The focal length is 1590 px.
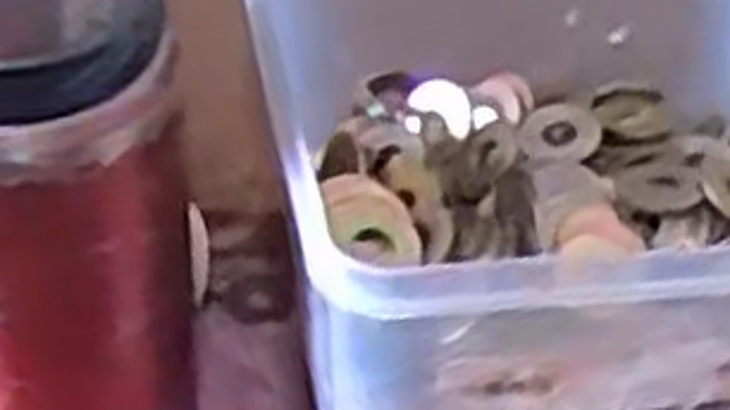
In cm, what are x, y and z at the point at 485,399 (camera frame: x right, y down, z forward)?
(2.8, 4.6, 37.4)

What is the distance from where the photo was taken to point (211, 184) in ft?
1.718

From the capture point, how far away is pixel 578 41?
49.0cm

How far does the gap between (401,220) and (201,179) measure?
12.3cm

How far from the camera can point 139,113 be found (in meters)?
0.381

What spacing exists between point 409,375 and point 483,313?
0.096 feet

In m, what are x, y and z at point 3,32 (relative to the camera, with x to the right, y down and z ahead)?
(-0.078, -0.038, 0.356)

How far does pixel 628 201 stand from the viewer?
1.401ft

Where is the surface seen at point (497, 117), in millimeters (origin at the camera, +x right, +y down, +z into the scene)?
(39, -26, 467)

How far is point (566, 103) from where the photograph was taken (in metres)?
0.468

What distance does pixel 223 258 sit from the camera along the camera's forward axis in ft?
1.884

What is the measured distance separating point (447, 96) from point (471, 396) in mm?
126

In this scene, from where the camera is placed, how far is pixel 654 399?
0.381 metres

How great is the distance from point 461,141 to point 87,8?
145 mm

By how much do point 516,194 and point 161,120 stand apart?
96mm

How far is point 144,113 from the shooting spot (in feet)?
1.256

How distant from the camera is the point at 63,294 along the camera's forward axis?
0.409m
